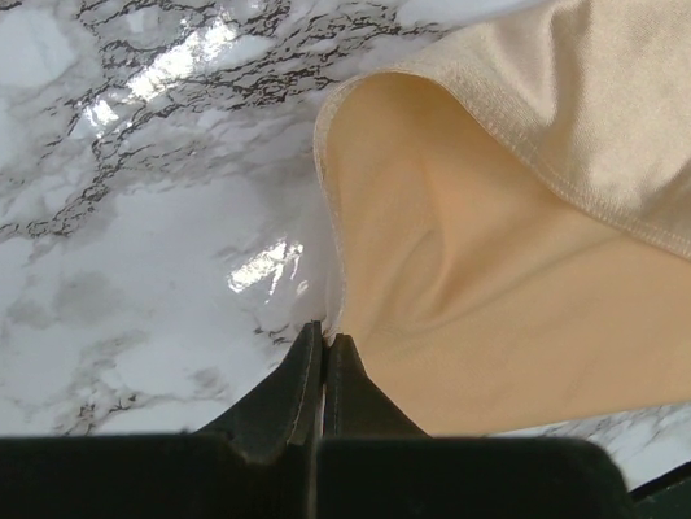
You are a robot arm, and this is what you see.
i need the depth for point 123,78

about 175 millimetres

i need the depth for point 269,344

about 223 millimetres

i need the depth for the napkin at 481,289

about 219 millimetres

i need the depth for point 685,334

about 243 millimetres

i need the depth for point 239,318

about 217 millimetres

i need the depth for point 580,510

about 29 millimetres

